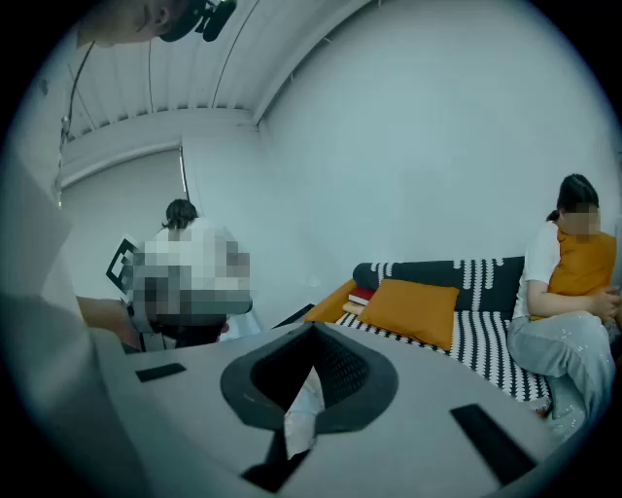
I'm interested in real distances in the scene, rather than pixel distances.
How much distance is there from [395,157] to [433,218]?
0.470m

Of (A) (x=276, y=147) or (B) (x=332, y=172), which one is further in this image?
(A) (x=276, y=147)

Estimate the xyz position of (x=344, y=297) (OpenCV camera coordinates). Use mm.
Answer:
(246, 385, 1112)

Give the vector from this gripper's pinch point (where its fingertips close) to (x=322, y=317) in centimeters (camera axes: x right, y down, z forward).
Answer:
(6.9, 43.1, 86.1)

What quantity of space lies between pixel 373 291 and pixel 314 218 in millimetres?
903

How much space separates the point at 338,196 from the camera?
1.222 meters

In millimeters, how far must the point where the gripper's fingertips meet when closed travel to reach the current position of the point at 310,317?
939

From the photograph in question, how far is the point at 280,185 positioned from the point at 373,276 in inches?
59.28

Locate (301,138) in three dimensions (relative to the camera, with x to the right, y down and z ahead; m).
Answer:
(-0.117, -1.109, 1.277)

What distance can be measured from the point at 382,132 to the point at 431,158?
370mm

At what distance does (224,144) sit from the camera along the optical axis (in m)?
1.335

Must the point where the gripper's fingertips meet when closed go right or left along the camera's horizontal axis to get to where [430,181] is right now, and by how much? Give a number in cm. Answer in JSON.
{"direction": "right", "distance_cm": 71.3}

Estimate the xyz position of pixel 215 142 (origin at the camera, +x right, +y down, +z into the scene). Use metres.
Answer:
(-1.111, -1.201, 1.264)

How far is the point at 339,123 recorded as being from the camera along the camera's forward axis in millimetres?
973

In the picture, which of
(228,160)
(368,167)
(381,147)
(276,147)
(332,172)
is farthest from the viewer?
(276,147)

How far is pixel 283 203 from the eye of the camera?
1.804 m

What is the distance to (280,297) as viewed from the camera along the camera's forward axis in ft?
5.730

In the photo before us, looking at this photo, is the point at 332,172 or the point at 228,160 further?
the point at 228,160

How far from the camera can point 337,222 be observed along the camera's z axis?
1.316m

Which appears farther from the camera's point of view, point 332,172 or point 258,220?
point 258,220

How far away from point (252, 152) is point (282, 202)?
2.462 ft

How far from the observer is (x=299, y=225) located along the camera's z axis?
5.574ft

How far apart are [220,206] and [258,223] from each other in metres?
0.446

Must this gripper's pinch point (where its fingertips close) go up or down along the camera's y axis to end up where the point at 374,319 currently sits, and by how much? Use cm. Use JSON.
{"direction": "down", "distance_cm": 37.4}

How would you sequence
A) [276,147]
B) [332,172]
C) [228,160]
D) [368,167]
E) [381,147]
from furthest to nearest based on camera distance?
1. [276,147]
2. [228,160]
3. [332,172]
4. [368,167]
5. [381,147]

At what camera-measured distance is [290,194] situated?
5.456 ft

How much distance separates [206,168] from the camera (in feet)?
4.032
